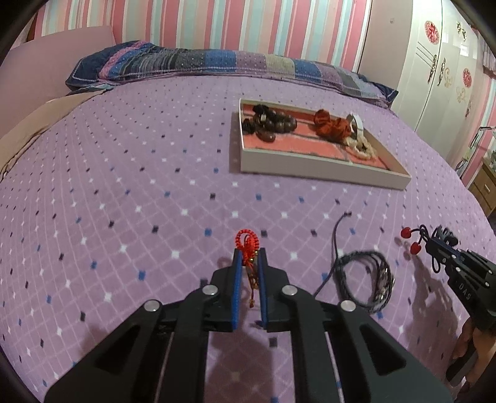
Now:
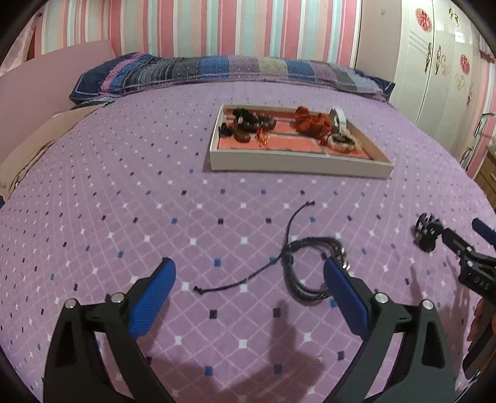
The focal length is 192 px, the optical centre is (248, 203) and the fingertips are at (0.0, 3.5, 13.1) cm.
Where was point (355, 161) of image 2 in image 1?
[379, 172]
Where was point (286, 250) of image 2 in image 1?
[337, 265]
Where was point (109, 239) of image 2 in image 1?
[122, 254]
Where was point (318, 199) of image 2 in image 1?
[353, 210]
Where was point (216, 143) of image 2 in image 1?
[242, 141]
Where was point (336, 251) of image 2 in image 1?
[379, 264]
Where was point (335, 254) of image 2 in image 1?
[378, 268]
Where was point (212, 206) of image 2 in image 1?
[251, 215]
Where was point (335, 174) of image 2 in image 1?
[362, 184]
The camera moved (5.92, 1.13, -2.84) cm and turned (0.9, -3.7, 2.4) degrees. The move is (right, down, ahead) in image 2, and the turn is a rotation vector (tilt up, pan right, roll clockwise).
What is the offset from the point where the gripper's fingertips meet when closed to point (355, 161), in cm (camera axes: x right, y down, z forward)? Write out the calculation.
In image 1: (379, 172)
Lens distortion: too large to triangulate
Depth by eye ≈ 27.1 cm
Right of the camera ≈ 17.3 cm
Down from the camera ≈ -6.7 cm
Offset = (right, down, depth) - fingertips = (17.3, -6.7, 27.1) - (0.0, 3.5, 13.1) = (17.3, -10.2, 14.0) cm
Between the fingers? no
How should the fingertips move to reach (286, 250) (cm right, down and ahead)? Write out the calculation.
In image 1: (337, 265)
Lens distortion: too large to triangulate
Depth by eye ≈ 18.0 cm
Right of the camera ≈ 3.7 cm
Down from the camera ≈ 4.6 cm
Offset = (right, down, depth) - fingertips = (3.7, 4.6, 18.0) - (0.0, 3.5, 13.1) = (3.7, 1.1, 4.9) cm
Between the fingers? no
